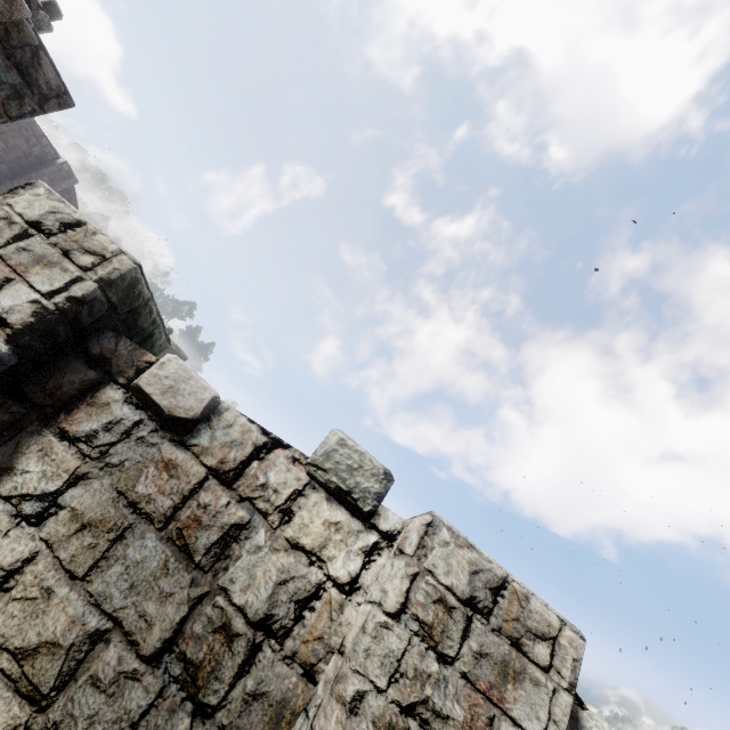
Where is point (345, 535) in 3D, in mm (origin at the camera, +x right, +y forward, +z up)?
(-149, 2717, -1269)

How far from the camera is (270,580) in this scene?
2477 mm

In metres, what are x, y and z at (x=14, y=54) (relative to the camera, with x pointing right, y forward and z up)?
(-3.75, 3.91, 3.33)

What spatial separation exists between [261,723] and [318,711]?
0.44m

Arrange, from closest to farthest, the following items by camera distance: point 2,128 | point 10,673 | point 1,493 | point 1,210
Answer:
point 10,673, point 1,493, point 1,210, point 2,128

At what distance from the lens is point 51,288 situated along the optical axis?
2.69 meters

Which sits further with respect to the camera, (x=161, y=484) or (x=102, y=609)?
(x=161, y=484)

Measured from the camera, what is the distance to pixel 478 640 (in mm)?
2246

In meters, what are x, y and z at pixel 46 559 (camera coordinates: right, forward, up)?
(-1.97, 2.25, -1.20)

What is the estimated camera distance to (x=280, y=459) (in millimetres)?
2873

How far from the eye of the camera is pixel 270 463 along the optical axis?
2840 mm

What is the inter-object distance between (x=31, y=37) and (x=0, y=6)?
29 centimetres

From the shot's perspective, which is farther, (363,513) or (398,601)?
(363,513)

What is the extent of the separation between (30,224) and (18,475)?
195 centimetres

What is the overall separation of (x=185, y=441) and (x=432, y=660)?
7.20 ft

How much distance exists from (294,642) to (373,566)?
2.23 ft

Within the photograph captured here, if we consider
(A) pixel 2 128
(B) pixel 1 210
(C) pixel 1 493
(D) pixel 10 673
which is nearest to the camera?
(D) pixel 10 673

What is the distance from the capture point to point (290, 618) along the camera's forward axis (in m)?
2.40

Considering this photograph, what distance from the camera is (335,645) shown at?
7.84 ft

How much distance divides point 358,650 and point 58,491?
219cm

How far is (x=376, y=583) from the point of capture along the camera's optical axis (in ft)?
8.34

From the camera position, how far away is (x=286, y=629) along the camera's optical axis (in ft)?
7.77

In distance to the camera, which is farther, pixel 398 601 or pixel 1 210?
pixel 1 210
